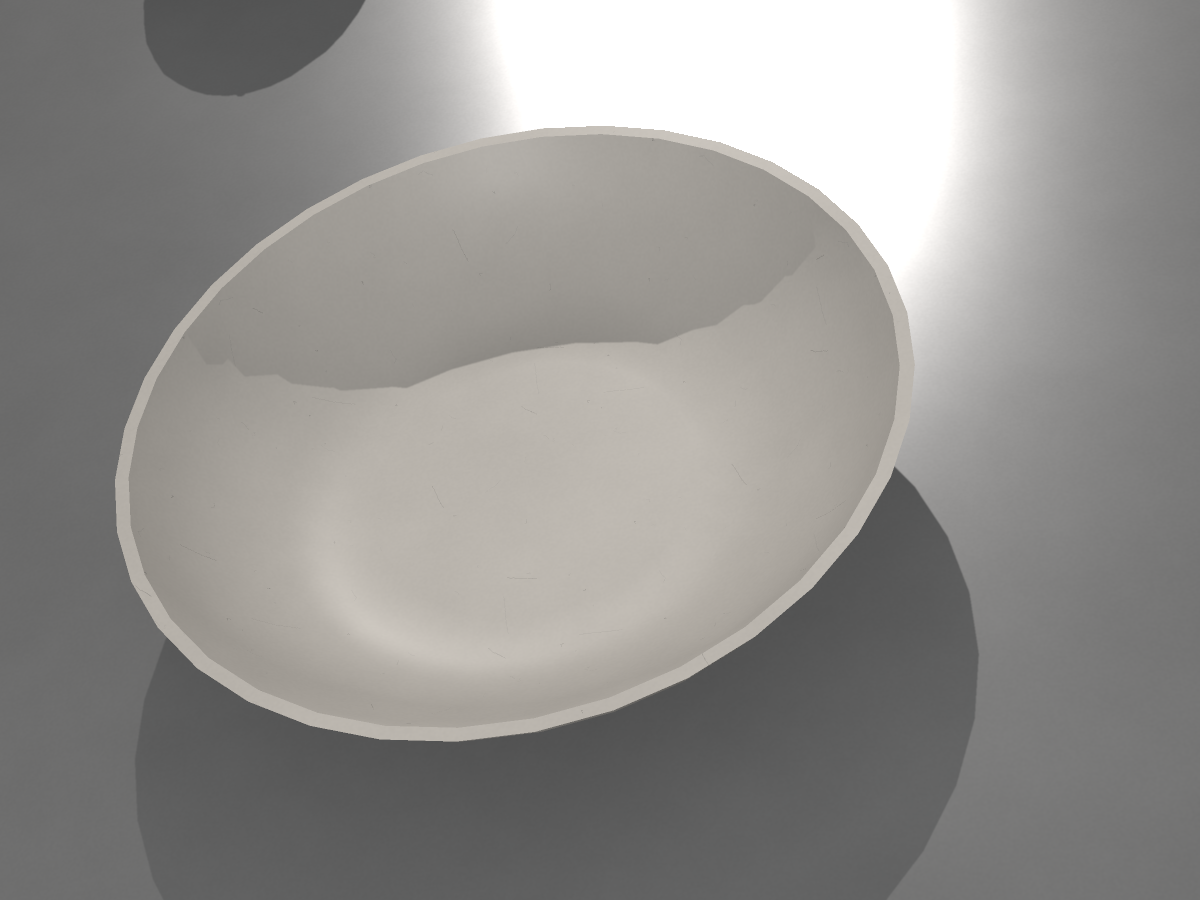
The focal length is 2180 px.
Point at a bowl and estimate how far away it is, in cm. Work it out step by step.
Position in the image: (514, 433)
Edge pixels: (121, 544), (908, 323)
Apparent size = √((908 - 121)² + (544 - 323)²) = 817 px
Actual size ≈ 16.7 cm
Depth = focal length × actual size / apparent size = 2180 × 16.7 / 817 = 44.6 cm
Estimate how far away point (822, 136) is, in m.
0.533
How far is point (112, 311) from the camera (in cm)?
54.4
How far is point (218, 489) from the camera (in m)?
0.473
